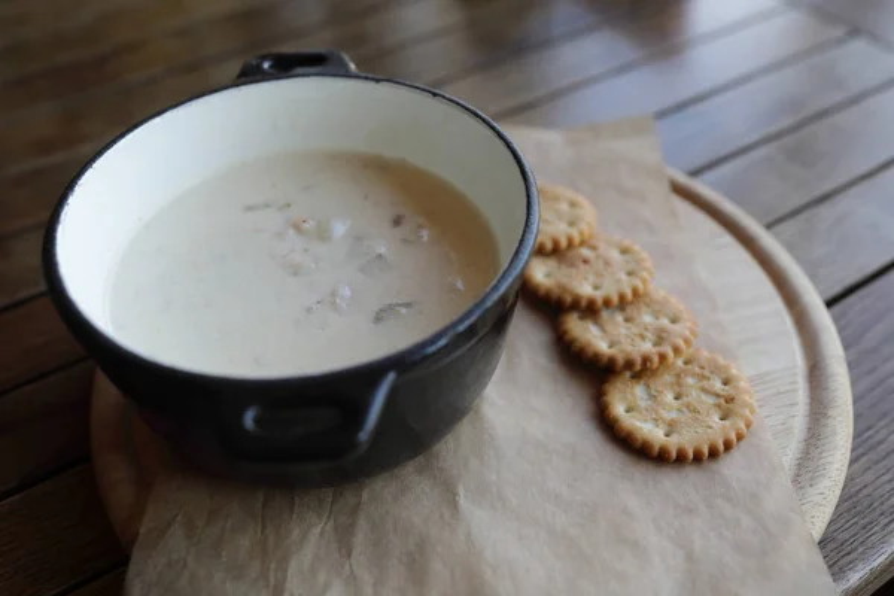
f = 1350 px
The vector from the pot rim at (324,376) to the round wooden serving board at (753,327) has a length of 18.1 cm.
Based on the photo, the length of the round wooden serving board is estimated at 25.0 cm.
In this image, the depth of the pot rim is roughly 35.1 cm.
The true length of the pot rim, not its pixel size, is 13.4 cm.
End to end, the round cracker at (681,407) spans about 4.8 cm.
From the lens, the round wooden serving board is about 46.7 cm away.
